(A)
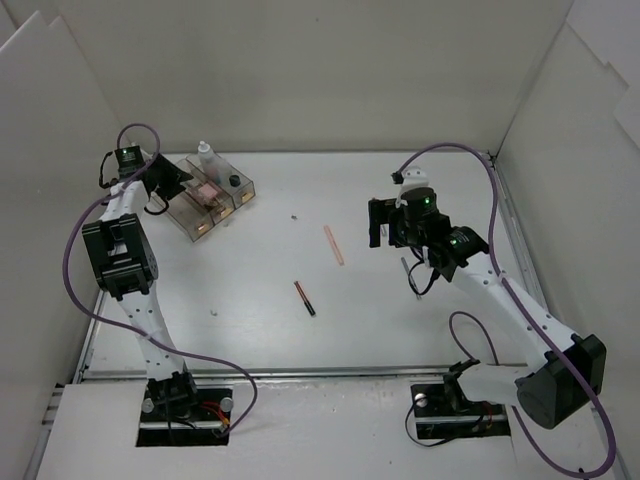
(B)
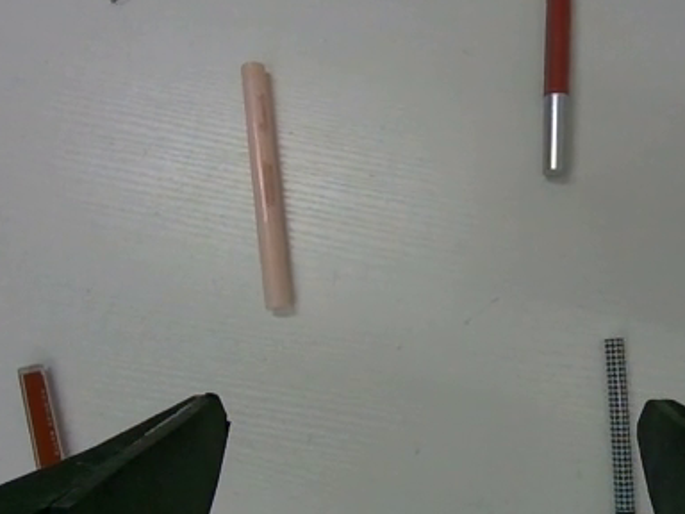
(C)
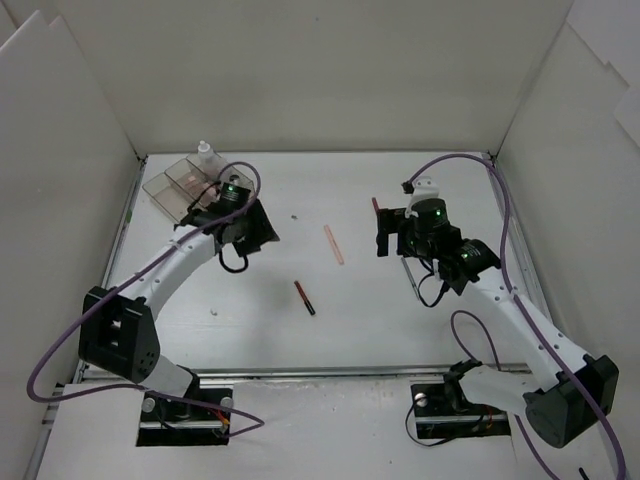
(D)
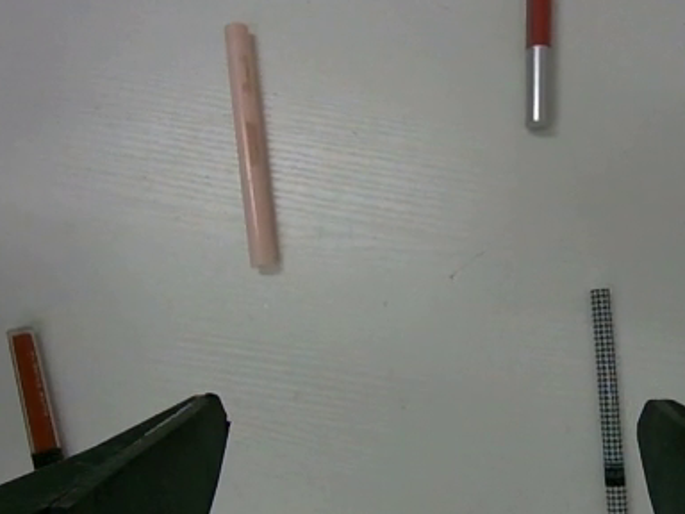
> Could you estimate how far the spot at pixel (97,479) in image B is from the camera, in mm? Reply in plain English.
The spot at pixel (97,479) in image B appears at a camera distance of 100 millimeters.
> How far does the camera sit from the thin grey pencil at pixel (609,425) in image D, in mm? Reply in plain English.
The estimated depth of the thin grey pencil at pixel (609,425) in image D from the camera is 314 millimeters.
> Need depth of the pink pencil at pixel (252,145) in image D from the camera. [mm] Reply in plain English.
The pink pencil at pixel (252,145) in image D is at a depth of 373 millimeters.
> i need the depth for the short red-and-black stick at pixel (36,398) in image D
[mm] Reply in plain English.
Along the camera's viewing axis, the short red-and-black stick at pixel (36,398) in image D is 373 millimeters out.
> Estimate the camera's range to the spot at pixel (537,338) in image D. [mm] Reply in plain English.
The z-distance from the camera to the spot at pixel (537,338) in image D is 332 millimeters.
